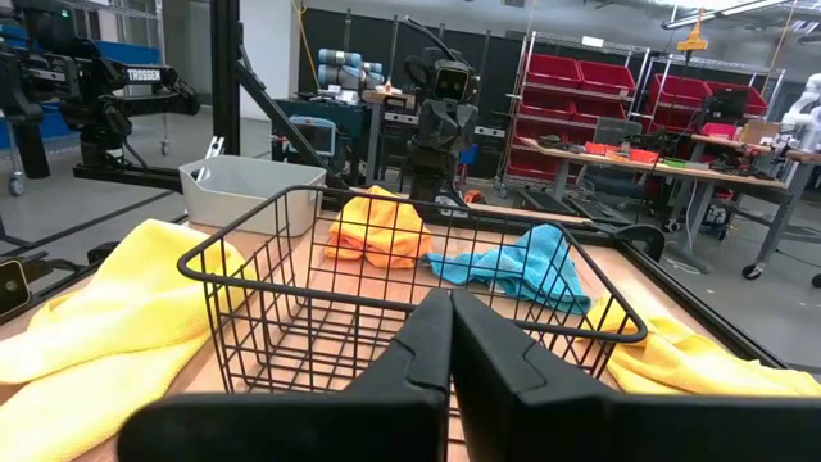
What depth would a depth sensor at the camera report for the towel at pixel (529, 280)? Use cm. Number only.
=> 50.7
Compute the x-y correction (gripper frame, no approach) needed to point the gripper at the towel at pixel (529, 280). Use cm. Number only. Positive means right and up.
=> [12.9, -17.7]
